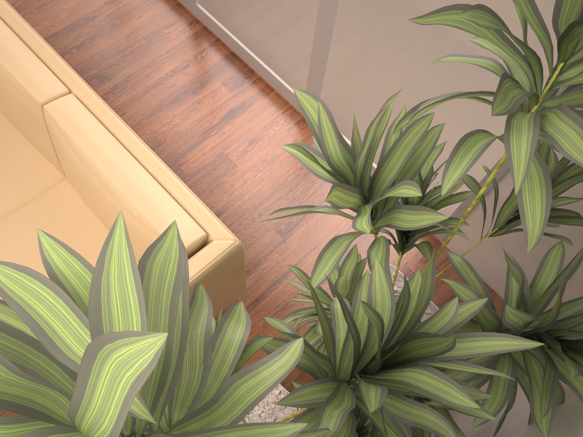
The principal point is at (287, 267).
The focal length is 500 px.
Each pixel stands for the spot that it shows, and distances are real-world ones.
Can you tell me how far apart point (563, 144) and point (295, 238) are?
5.90 ft

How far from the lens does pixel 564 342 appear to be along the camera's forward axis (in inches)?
47.9

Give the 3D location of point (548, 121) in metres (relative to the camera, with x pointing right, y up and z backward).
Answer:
(0.52, 0.29, -1.01)

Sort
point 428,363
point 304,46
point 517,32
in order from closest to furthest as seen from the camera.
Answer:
point 428,363 → point 517,32 → point 304,46

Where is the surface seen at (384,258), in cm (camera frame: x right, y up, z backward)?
(26, 3, -137)

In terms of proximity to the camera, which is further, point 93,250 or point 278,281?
point 278,281

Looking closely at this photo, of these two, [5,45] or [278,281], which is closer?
[5,45]

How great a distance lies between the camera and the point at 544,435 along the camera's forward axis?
113 centimetres

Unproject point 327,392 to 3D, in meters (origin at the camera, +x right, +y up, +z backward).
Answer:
(0.10, -0.31, -1.25)

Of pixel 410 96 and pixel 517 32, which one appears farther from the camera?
pixel 410 96

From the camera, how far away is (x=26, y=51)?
6.42ft

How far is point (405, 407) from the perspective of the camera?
128cm

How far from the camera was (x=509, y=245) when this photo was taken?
231 cm

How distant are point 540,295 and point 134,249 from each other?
1.45 metres

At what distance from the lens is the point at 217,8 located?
2852 millimetres

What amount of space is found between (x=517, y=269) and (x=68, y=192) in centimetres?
186

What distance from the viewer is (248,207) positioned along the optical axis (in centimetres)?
270

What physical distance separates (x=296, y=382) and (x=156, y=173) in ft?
3.88

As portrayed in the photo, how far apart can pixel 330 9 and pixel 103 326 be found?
6.54 feet

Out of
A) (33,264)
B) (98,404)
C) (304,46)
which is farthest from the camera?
(304,46)

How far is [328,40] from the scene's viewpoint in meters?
2.29

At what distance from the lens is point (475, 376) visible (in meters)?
1.33

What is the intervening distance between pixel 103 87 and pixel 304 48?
1.22 metres
